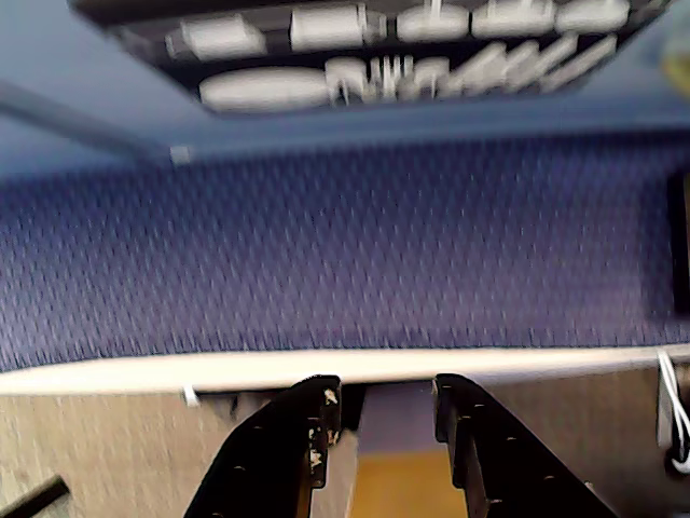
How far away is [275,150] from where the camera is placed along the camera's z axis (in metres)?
0.334

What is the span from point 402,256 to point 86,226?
155mm

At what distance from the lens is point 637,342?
1.078 feet

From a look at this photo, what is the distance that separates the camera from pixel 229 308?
33.8cm

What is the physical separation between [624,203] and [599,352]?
0.234 feet

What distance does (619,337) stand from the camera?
32.9 centimetres

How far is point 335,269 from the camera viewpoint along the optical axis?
335 mm

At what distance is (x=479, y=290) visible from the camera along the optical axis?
1.088 ft

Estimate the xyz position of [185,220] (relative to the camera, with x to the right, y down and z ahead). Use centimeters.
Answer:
(-8.9, -1.7, 33.8)

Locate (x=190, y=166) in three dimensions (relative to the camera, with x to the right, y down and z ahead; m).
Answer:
(-0.086, -0.043, 0.337)

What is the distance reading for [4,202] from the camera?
34.2cm

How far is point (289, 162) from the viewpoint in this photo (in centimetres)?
33.5

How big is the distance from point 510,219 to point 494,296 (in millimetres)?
37

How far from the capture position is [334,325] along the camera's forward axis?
1.101ft

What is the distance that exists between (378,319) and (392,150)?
0.080 m

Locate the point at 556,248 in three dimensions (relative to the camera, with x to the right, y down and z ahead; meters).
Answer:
(0.088, -0.003, 0.329)

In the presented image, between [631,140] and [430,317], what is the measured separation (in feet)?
0.415

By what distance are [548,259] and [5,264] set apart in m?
0.267
